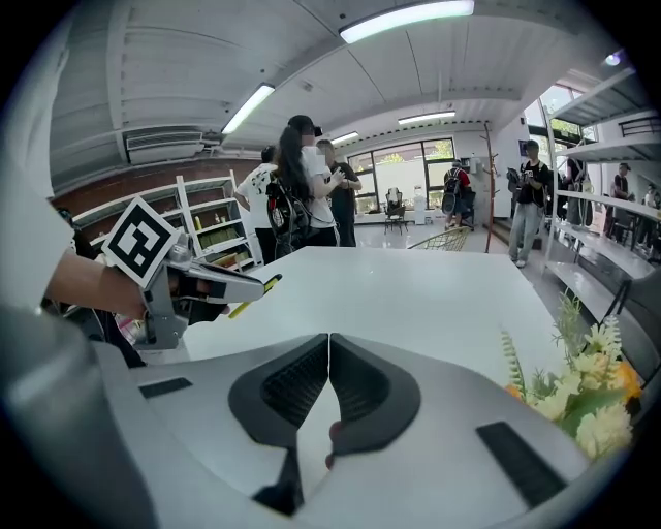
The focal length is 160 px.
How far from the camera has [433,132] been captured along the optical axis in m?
2.692

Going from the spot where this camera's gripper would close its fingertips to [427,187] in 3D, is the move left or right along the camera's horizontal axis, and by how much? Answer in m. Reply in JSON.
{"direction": "right", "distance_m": 2.420}

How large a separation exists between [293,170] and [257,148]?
10.435 feet

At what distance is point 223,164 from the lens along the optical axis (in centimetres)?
228.1

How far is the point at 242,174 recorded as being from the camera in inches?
102.68

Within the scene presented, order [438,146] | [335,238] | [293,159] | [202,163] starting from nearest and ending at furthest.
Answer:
1. [293,159]
2. [335,238]
3. [202,163]
4. [438,146]

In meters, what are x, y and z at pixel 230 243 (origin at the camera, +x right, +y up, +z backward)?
(-1.695, 0.362, -2.241)

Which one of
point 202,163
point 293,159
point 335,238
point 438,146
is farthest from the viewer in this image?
point 438,146

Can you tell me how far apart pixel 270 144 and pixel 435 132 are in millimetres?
3824

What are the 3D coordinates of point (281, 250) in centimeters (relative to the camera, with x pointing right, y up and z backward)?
(-31.3, 8.7, -87.4)

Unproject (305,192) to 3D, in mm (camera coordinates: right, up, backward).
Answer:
(-145, 352, -703)

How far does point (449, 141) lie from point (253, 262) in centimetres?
530.6

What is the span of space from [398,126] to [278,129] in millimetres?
2610

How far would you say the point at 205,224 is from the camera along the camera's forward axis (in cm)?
214.6

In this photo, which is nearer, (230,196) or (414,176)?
(230,196)

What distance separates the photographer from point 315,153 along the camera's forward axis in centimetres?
64.9

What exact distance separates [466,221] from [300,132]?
153.29 inches

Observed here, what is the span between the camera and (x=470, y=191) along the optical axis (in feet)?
8.383

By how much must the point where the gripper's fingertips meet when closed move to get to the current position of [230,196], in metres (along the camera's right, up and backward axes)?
(-1.858, 1.282, -2.242)

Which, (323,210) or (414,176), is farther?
(414,176)

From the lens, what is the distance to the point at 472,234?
8.204ft

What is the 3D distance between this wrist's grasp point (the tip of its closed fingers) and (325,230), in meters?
0.742

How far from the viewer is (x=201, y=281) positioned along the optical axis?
12.7 centimetres

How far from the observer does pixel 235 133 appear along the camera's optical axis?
6.149 feet

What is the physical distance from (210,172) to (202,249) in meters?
1.472

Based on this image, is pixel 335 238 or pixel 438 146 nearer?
pixel 335 238
